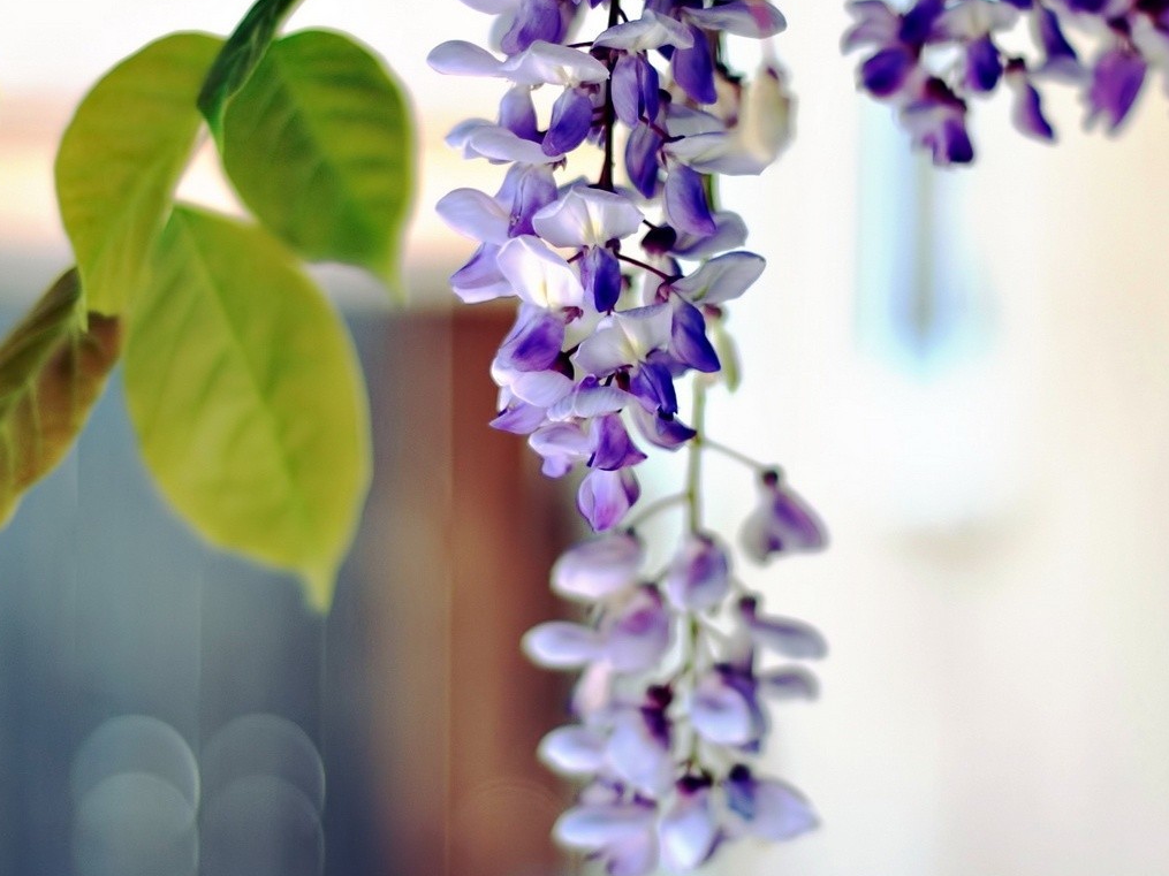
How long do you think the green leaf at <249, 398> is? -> Around 7.5 cm.
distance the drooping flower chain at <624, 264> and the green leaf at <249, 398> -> Around 8.9 cm.
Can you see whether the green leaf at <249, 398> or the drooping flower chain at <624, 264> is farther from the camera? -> The green leaf.
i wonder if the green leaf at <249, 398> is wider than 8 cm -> No.
